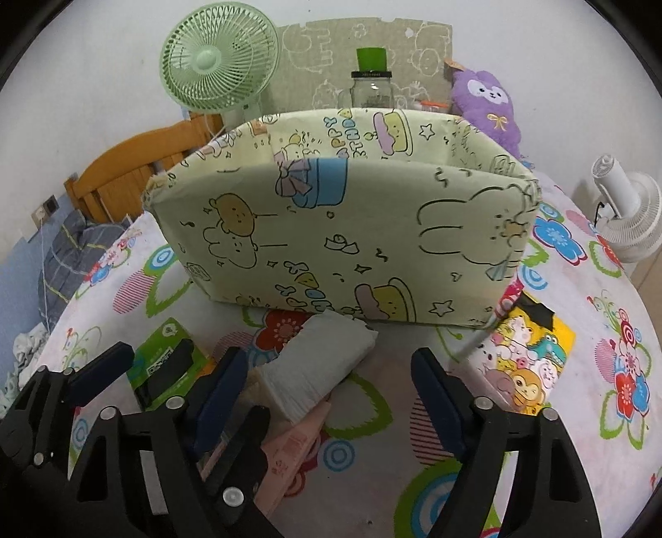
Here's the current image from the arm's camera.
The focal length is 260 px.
direct distance the surface at [465, 407]–the surface at [178, 299]: 208 mm.
direct distance the surface at [465, 352]–the surface at [521, 287]: 82 mm.
direct distance the surface at [474, 410]–the surface at [326, 378]: 70 mm.
farther object (the surface at [474, 410] | the surface at [326, 378]): The surface at [326, 378].
distant one of the surface at [521, 287], the surface at [178, 299]: The surface at [178, 299].
depth of the surface at [465, 352]: 130 mm.
closer to viewer the surface at [148, 147] vs the surface at [465, 407]: The surface at [465, 407].
